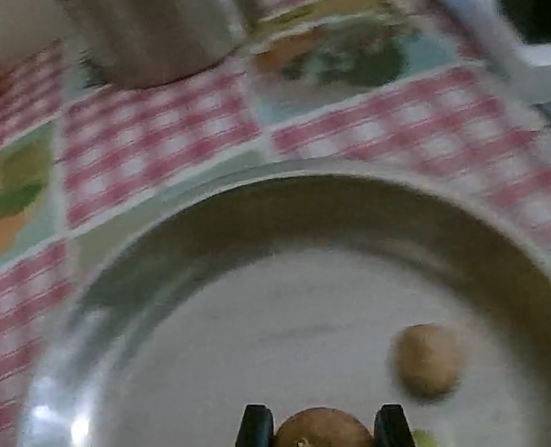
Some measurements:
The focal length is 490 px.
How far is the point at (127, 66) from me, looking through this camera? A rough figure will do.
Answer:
~0.30 metres
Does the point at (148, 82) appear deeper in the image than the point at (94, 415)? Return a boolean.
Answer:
true
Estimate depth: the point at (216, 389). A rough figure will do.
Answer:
~0.19 metres
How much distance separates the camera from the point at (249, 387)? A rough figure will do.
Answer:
~0.18 metres
